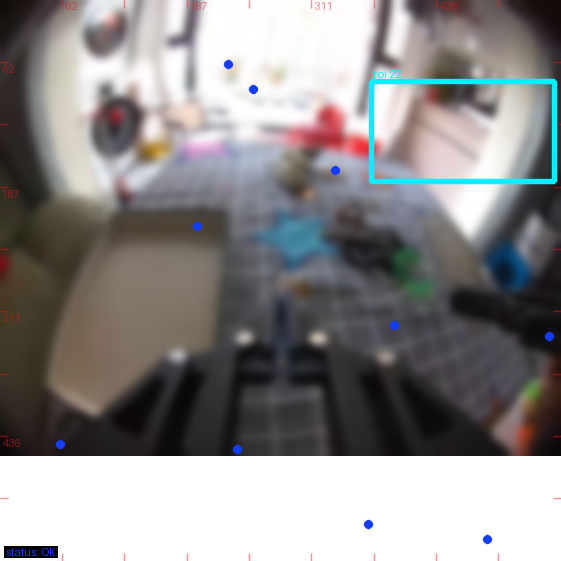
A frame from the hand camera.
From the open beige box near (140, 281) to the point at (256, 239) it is 17.9 cm.
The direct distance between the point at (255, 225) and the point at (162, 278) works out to 16.4 cm.
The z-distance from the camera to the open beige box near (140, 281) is 23.7 cm.
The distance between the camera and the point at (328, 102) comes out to 188.2 cm.
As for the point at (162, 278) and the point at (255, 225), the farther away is the point at (255, 225).
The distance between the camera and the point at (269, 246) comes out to 31.5 cm.
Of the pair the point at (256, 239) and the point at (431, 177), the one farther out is the point at (431, 177).
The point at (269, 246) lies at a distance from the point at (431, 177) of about 186.9 cm.
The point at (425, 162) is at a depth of 156.8 cm.
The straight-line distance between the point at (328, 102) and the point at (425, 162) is 113.5 cm.
